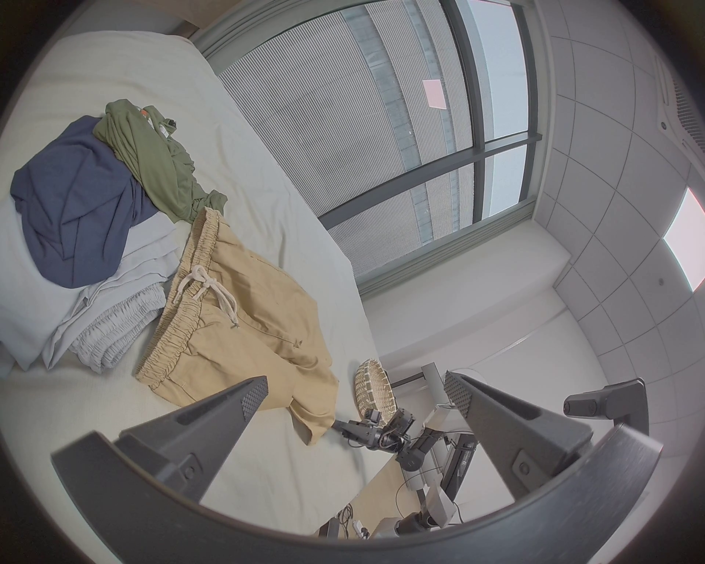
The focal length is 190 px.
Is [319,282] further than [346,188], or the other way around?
[346,188]

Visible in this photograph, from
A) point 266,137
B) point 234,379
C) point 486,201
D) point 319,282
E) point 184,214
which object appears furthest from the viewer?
point 486,201

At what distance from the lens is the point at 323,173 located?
1364 mm

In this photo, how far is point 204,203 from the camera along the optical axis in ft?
1.032

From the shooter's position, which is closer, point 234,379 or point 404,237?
point 234,379

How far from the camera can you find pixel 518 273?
1.805 m

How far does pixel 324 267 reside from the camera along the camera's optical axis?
0.949 meters

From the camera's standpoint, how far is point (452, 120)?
3.893 feet

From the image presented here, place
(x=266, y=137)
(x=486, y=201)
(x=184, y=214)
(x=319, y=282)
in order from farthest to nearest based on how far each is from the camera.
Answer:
(x=486, y=201)
(x=266, y=137)
(x=319, y=282)
(x=184, y=214)

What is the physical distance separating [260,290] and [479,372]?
2811mm

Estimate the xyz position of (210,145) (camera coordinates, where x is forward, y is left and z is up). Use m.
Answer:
(0.389, 0.407, 0.393)

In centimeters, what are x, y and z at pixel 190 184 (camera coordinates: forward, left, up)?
(27.1, 31.3, 19.0)

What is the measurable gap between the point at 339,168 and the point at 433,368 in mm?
2279

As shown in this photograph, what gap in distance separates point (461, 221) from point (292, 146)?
1.973 metres

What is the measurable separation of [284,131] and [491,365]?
3310 mm

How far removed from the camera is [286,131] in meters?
1.050

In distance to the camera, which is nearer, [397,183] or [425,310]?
[397,183]

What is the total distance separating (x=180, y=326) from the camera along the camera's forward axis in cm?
16.7

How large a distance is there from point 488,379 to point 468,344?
557mm

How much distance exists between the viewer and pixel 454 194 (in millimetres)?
1740

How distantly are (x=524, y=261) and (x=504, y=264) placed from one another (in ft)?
0.929

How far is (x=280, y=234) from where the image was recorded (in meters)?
0.628

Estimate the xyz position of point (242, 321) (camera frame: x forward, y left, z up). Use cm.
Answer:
(29.3, 18.7, -6.7)
